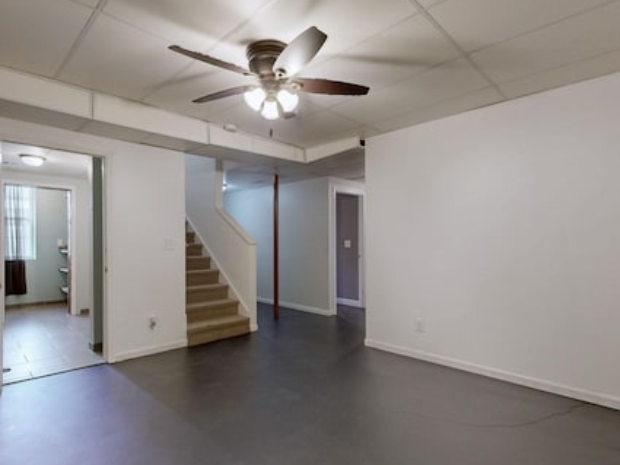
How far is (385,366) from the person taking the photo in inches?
137

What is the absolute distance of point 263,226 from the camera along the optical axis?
23.1 ft

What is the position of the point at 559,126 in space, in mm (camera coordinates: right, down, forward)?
(1908, -811, 2884)

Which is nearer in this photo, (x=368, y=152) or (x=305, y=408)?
(x=305, y=408)

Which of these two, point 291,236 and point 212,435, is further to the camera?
point 291,236

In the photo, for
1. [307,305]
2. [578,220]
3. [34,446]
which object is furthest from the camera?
[307,305]

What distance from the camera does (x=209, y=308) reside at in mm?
4678

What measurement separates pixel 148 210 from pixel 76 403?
1940 millimetres

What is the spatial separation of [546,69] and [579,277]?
4.98ft

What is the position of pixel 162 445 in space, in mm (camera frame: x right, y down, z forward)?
(-867, 1254, 2117)

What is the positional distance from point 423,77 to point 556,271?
180 centimetres

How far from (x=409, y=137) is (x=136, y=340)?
11.5 feet

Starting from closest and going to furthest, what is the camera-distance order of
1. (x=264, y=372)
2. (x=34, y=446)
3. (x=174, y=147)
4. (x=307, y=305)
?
(x=34, y=446), (x=264, y=372), (x=174, y=147), (x=307, y=305)

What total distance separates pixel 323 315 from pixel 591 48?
4510 mm

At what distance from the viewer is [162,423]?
2.38 m

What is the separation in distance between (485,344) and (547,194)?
4.48 feet

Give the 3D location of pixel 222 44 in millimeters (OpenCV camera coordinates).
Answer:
(-536, -1143, 2268)

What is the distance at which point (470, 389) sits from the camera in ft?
9.70

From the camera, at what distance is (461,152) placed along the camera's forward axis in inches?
135

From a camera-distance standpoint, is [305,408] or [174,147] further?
[174,147]

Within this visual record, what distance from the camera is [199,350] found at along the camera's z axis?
3991mm

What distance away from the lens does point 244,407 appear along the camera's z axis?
2.62 meters

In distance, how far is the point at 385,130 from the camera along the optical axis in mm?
3933
